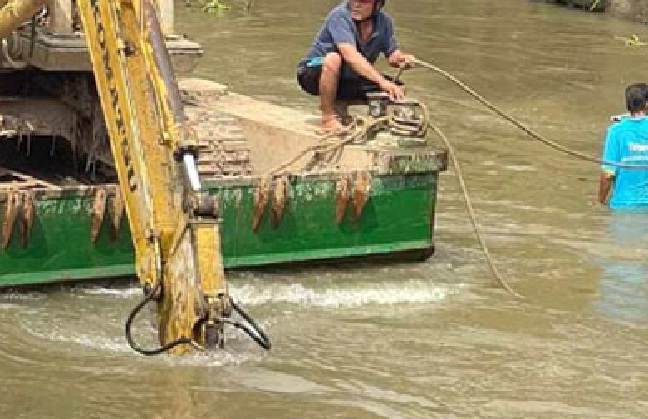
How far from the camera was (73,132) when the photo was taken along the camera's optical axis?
11.7 metres

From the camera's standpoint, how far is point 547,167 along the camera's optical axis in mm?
14172

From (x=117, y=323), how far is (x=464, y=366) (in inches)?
68.2

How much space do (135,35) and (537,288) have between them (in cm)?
335

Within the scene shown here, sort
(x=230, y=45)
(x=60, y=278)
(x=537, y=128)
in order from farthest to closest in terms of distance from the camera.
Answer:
(x=230, y=45), (x=537, y=128), (x=60, y=278)

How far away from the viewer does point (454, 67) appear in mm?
18114

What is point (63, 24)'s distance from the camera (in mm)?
11173

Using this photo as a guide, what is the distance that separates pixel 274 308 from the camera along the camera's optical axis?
10.3m

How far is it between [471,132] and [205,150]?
4.54m

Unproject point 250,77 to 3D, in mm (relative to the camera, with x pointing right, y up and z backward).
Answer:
(-626, 1120, -16834)

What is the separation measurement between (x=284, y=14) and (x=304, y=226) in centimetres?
985

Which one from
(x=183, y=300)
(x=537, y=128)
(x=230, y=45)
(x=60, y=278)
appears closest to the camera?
(x=183, y=300)

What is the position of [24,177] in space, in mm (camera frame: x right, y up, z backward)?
(-1711, 187, -11463)

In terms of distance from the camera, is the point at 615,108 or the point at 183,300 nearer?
the point at 183,300

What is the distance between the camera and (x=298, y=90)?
16200 mm

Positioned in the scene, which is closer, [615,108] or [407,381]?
[407,381]

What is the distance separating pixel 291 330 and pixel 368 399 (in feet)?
3.30

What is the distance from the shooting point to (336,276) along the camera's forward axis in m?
10.9

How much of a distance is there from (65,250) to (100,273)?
246 mm

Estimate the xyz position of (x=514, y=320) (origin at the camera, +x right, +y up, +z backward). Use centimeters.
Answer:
(100, -58, -1044)

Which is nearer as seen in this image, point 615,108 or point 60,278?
point 60,278

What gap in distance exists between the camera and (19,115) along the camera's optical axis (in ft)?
38.0

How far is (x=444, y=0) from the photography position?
21.9m
